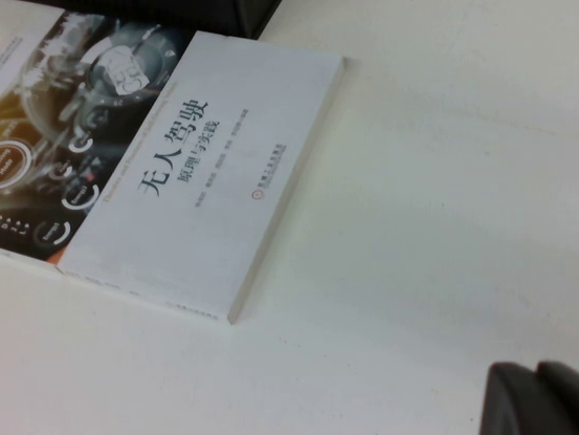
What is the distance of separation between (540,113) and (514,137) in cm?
2.4

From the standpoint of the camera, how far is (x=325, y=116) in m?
0.392

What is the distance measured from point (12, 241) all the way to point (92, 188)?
0.054 metres

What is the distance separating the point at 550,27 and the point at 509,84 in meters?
0.056

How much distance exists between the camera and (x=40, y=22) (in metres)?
0.464

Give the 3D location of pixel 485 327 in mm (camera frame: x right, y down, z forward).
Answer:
(96, 54, 312)

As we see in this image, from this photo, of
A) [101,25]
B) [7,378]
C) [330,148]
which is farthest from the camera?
[101,25]

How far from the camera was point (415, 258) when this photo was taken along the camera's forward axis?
0.335 metres

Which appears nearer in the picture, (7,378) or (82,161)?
(7,378)

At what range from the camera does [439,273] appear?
1.081 feet

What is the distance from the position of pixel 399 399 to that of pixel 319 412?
1.49 inches

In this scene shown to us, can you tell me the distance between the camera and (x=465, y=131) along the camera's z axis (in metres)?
0.376

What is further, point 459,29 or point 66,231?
point 459,29

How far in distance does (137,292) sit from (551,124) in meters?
0.253

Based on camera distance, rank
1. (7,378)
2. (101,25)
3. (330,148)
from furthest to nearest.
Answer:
(101,25), (330,148), (7,378)

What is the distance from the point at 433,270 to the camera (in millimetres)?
331

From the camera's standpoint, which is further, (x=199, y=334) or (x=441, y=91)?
(x=441, y=91)

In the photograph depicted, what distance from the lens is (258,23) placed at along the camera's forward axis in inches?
17.23

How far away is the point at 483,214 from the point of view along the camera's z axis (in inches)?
13.59

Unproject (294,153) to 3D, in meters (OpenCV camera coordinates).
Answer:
(0.003, -0.037, 0.369)

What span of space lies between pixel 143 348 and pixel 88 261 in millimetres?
61

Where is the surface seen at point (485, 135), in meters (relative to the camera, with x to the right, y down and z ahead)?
(0.114, -0.047, 0.373)

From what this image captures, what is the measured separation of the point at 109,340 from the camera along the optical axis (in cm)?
32.9
